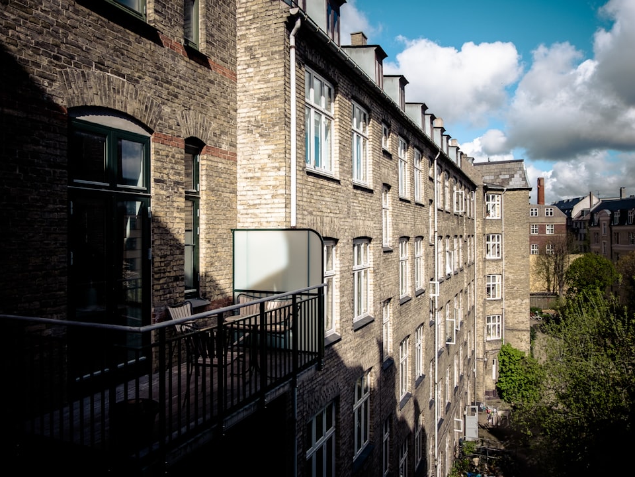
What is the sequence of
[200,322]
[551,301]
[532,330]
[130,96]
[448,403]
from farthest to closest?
[551,301] > [532,330] > [448,403] > [200,322] > [130,96]

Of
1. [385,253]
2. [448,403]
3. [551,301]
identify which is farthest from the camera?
[551,301]

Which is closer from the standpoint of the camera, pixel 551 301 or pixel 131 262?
pixel 131 262

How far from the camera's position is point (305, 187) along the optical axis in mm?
8115

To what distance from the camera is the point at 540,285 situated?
58.9 m

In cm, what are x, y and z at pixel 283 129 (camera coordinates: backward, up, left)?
(-755, 186, 58)

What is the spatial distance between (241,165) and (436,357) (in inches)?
550

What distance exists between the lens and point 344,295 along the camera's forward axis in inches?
379

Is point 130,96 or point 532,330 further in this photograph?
point 532,330

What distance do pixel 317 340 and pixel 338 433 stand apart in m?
3.56

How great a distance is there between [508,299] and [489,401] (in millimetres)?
7699

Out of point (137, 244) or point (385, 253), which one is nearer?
point (137, 244)

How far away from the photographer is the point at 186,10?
6.97m

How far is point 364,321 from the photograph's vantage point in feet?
35.5

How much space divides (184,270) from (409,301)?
374 inches

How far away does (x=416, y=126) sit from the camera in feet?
49.3

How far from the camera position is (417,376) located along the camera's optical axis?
1603 cm

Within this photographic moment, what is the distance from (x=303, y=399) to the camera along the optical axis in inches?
303

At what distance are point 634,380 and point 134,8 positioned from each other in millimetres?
18106

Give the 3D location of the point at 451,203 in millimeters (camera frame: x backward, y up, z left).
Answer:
(-23191, 1848, -6988)

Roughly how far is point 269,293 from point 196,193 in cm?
202

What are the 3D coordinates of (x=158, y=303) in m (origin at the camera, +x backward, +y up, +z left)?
(-6.19, -0.92, 2.24)

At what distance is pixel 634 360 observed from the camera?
1610 centimetres
